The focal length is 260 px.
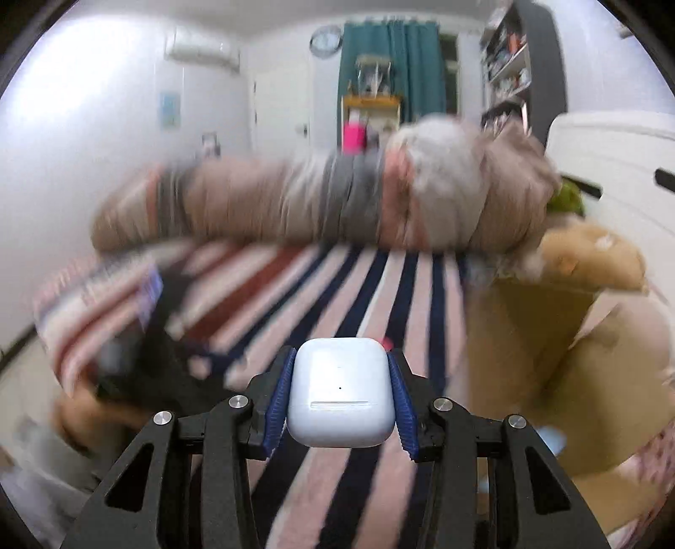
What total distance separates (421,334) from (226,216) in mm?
575

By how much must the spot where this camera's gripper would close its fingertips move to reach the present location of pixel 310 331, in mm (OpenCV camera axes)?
(-43, 31, 276)

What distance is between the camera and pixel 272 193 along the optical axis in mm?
619

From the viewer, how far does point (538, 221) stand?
0.493 m

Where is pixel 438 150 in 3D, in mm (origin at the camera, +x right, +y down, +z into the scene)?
(231, -312, 497)

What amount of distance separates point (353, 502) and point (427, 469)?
0.271 ft

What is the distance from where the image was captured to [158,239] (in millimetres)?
723

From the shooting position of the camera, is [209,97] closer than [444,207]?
No

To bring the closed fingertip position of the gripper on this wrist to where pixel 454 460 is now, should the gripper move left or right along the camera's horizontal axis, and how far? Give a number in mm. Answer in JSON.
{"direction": "right", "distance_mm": 29}

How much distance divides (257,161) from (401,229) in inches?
17.83

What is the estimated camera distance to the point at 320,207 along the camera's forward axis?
612mm

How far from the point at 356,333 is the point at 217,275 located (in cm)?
35.7

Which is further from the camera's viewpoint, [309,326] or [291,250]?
[291,250]

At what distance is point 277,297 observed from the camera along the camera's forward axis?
1.594ft

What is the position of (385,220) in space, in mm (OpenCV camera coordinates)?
(118, -165, 609)

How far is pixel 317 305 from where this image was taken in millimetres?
468

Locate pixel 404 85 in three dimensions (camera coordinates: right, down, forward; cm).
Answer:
(71.7, -216.3, 206.8)

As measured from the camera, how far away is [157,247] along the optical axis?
2.371 feet

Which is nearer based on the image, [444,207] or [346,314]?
[346,314]

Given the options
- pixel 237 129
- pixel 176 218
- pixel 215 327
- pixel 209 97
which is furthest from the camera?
pixel 237 129

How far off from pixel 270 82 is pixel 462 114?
7.852 feet

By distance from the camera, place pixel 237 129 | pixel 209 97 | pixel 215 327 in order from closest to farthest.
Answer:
pixel 215 327
pixel 209 97
pixel 237 129

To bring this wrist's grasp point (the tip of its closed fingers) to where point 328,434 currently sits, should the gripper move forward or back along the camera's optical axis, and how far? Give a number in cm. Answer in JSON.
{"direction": "back", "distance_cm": 4.4}

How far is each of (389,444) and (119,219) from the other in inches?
37.00

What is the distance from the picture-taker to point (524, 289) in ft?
0.592

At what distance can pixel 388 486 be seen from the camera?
0.195 m

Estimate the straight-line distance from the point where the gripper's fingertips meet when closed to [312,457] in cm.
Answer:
17.2
